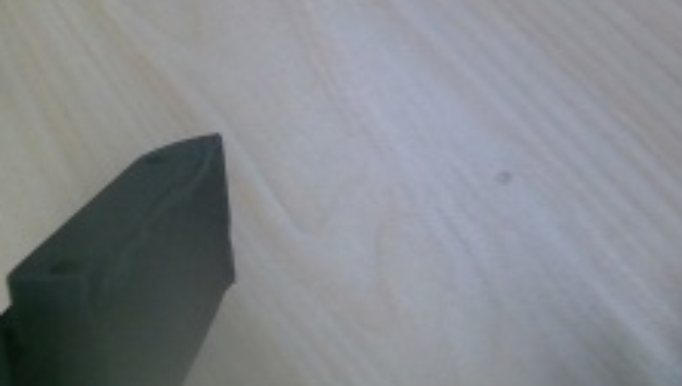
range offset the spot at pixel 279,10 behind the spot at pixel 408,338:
4.6 cm
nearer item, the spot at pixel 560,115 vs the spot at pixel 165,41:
the spot at pixel 560,115
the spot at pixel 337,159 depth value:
18.2 cm
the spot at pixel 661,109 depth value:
16.7 cm
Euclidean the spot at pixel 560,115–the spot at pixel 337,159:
6.1 cm
